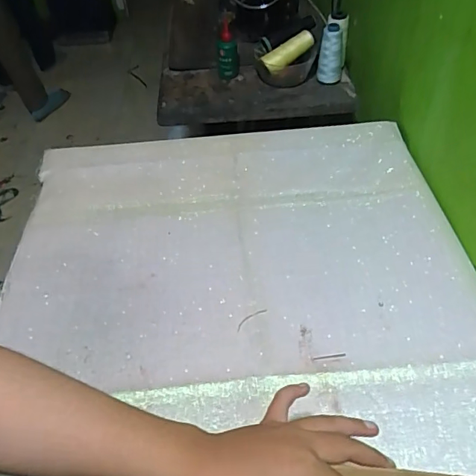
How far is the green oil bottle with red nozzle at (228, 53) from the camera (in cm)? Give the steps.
Edges: (226, 19), (226, 80)
Physical span: about 12.4 cm
Apparent span = 80 - 19 = 61 px
Focal length: about 450 px
Distance from the camera = focal length * physical span / apparent span = 450 * 12.4 / 61 = 91.5 cm
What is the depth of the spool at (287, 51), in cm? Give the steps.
Edges: (265, 66), (313, 35)
Physical span: about 11.2 cm
Apparent span = sqrt((313 - 265)^2 + (66 - 35)^2) = 57 px
Distance from the camera = focal length * physical span / apparent span = 450 * 11.2 / 57 = 88.4 cm
